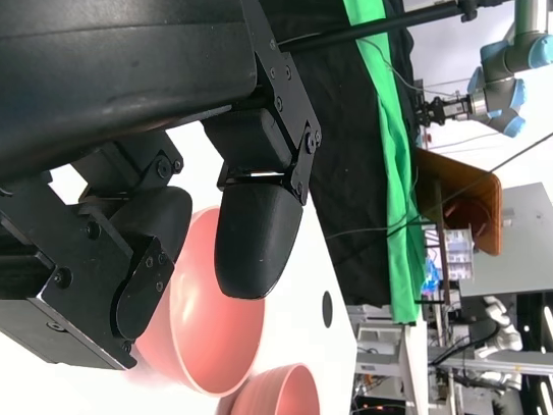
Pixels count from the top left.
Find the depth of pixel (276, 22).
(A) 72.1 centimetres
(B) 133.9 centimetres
A
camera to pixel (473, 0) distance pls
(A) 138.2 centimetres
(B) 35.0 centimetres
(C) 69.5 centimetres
C
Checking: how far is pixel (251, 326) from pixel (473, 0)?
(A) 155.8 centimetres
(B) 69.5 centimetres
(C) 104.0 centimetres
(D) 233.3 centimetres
B
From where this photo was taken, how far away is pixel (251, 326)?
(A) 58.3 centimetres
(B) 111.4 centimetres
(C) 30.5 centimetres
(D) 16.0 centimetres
C
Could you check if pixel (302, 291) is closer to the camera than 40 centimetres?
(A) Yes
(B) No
B
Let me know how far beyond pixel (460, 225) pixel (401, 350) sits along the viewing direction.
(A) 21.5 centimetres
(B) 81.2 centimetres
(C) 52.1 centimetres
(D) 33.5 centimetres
A
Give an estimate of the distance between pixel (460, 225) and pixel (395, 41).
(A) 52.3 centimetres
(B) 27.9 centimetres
A
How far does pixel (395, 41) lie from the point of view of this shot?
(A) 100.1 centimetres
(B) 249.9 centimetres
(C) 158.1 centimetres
A
